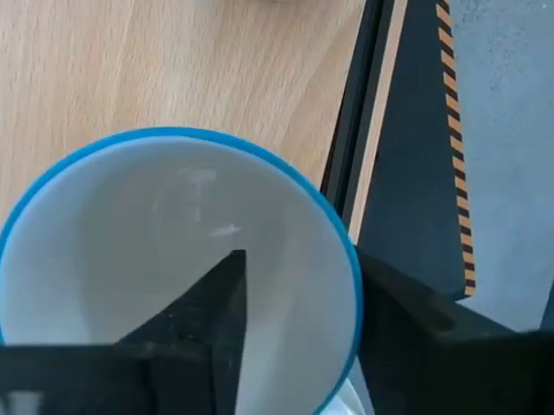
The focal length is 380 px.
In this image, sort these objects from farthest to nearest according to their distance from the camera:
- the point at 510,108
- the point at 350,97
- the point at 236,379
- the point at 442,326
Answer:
the point at 510,108 > the point at 350,97 > the point at 236,379 > the point at 442,326

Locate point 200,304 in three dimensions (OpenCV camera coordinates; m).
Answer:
(-0.015, 0.018, 0.070)

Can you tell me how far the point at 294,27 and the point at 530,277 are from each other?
1272mm

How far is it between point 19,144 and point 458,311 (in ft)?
0.60

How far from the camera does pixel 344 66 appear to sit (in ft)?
0.62

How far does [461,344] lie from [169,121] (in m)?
0.15

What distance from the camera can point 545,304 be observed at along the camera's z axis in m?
1.21

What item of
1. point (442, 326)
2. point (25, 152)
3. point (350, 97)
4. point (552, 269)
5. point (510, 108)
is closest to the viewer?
point (442, 326)

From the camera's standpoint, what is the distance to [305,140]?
191mm

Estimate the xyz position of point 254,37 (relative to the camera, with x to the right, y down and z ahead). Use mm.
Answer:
(-11, -81, 177)

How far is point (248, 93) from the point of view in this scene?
18.1cm

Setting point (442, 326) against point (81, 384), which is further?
point (442, 326)

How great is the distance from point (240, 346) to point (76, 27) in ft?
0.51

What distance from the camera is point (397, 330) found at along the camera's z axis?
0.07 metres

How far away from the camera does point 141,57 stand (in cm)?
16.7

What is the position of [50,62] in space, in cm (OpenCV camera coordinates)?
(-10.1, -6.5, 15.9)

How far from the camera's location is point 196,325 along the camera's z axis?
0.06 m

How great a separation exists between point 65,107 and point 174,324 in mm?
145

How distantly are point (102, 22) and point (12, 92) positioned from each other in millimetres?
51

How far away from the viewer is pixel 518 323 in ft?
3.91

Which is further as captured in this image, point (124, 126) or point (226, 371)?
point (124, 126)

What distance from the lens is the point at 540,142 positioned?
1054 millimetres

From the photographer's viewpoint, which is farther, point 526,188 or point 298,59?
point 526,188
